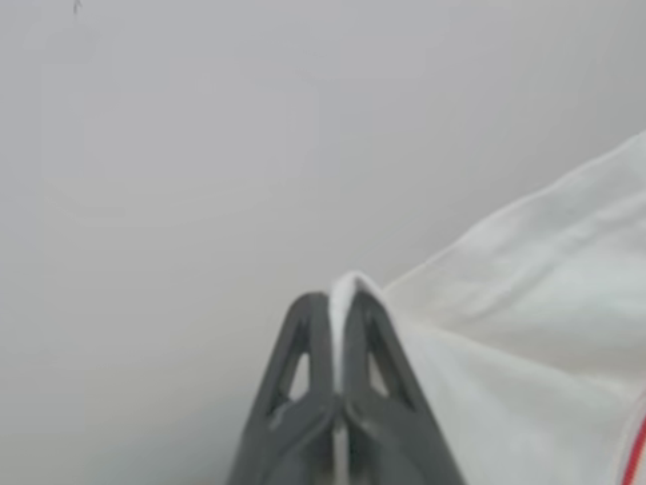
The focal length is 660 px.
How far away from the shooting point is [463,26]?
42.6cm

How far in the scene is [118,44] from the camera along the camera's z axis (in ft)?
1.297

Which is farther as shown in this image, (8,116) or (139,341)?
(139,341)

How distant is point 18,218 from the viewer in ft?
1.500

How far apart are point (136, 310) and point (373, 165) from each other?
220 mm

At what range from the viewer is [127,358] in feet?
1.824

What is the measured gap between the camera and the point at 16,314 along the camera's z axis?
0.508 meters

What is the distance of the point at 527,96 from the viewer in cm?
46.9

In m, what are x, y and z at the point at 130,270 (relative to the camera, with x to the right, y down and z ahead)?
(-0.146, 0.021, 0.501)

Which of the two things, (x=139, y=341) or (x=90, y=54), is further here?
(x=139, y=341)

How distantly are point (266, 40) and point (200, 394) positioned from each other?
33.2cm

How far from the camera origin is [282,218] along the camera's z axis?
19.53 inches

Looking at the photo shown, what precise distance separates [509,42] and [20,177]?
1.120 ft

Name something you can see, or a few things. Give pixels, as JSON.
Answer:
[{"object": "white sleeve", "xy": [555, 325]}]

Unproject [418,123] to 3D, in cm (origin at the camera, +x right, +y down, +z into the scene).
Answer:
(6.8, -8.5, 46.6)

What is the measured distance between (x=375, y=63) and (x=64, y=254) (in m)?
0.262

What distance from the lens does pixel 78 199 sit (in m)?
0.456
